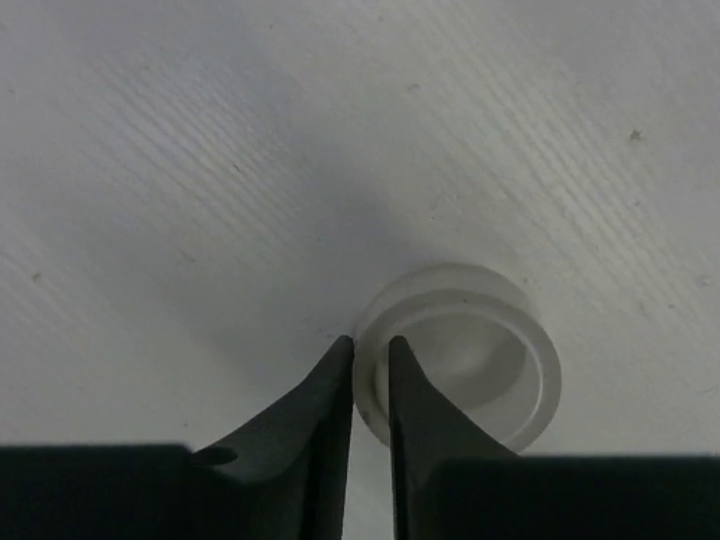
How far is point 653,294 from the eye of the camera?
0.143 m

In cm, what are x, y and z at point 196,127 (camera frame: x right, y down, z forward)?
(-4.0, -3.5, 14.1)

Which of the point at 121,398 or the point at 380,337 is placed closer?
the point at 380,337

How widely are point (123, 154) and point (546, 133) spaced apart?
0.345 feet

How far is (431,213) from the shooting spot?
0.467 feet

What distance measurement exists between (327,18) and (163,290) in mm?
81

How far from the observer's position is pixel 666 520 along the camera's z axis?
3.0 centimetres

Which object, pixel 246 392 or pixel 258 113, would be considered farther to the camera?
pixel 246 392

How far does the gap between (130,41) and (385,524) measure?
0.149 metres

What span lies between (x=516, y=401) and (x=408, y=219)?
54 millimetres

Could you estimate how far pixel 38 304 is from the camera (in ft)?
0.517

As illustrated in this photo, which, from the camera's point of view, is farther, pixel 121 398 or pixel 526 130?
pixel 121 398

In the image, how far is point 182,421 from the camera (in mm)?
164

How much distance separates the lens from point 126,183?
147 mm

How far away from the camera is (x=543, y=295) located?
146mm

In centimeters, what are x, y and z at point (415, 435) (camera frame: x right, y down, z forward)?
(0.9, 2.5, 8.5)

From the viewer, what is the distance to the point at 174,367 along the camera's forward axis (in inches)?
6.29

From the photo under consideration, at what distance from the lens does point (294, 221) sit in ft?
0.477

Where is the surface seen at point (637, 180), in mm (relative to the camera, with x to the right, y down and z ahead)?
(69, -22, 136)

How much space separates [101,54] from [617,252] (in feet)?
0.447
